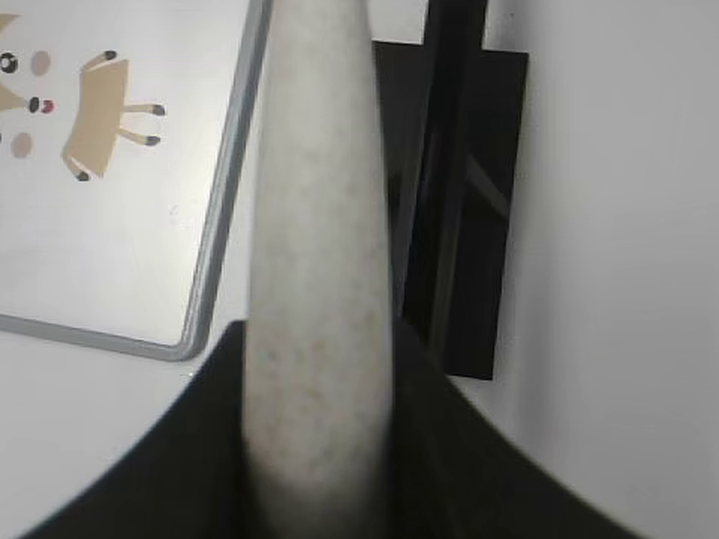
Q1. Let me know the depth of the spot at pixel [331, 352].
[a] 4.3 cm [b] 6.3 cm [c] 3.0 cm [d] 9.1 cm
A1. [d]

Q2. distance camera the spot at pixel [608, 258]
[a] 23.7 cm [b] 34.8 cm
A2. [b]

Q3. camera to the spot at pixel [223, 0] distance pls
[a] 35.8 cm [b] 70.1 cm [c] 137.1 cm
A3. [a]

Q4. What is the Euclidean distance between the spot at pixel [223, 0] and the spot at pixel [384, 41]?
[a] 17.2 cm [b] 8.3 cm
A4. [b]

